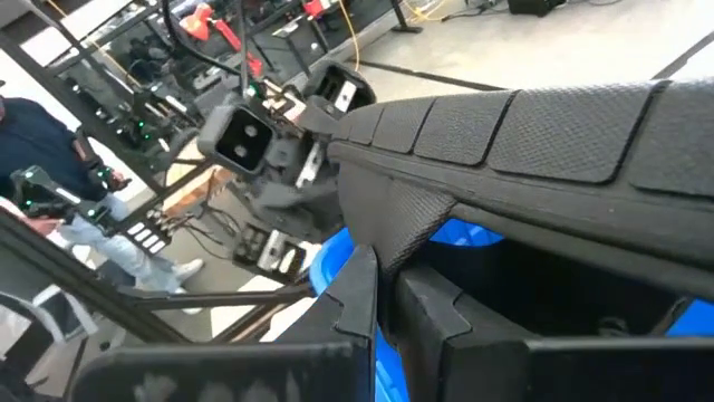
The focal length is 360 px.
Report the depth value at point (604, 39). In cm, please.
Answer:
248.3 cm
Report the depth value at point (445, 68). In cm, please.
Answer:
333.7 cm
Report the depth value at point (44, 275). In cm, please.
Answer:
52.2 cm
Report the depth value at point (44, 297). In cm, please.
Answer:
208.6 cm
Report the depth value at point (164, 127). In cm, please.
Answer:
192.4 cm
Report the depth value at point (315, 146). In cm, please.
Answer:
30.2 cm
